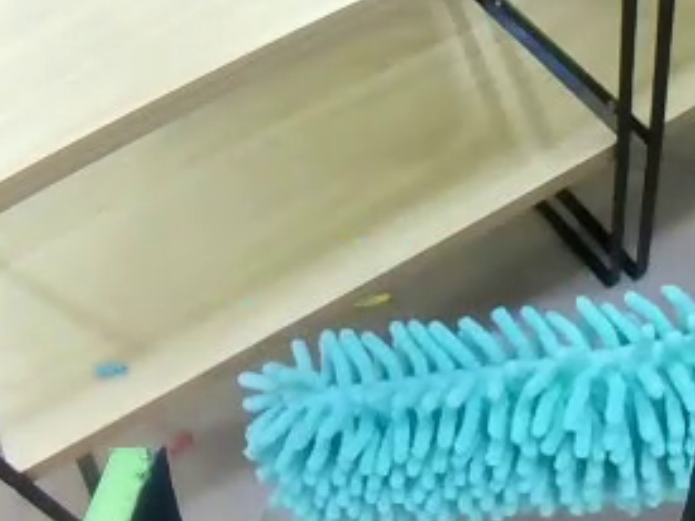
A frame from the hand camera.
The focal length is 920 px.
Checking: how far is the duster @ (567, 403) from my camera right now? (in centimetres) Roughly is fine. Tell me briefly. Seen from the camera, the duster @ (567, 403) lies at a depth of 36 centimetres.
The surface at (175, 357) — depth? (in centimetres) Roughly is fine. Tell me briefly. In camera coordinates, the surface at (175, 357) has a depth of 51 centimetres.
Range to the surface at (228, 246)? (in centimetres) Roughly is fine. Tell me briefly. Relative to the camera, the surface at (228, 246) sits at a depth of 54 centimetres.
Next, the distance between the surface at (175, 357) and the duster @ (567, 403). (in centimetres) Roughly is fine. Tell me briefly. The distance separating the surface at (175, 357) and the duster @ (567, 403) is roughly 24 centimetres.
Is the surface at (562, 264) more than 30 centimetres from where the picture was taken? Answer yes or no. yes
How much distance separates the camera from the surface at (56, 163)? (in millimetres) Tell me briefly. From the viewpoint of this photo, the surface at (56, 163) is 359 millimetres away.
